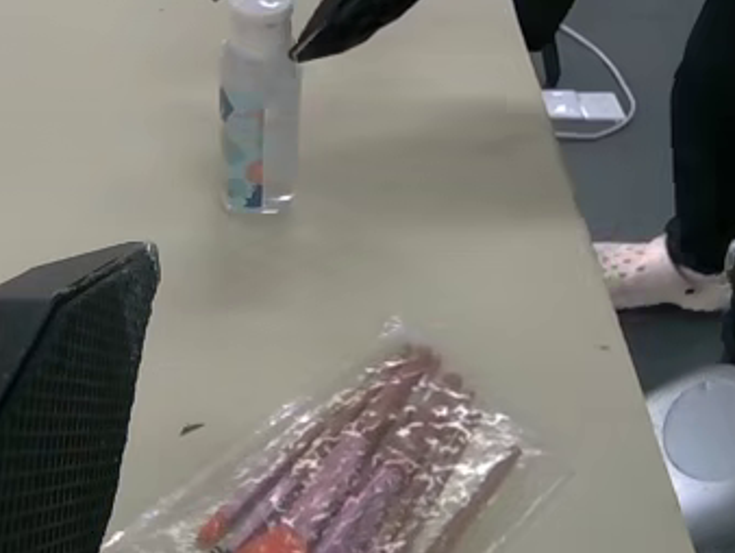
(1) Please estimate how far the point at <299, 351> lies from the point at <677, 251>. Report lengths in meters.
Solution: 0.834
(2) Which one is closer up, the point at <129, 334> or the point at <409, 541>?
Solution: point at <129, 334>
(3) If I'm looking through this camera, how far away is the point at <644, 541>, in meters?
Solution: 0.281
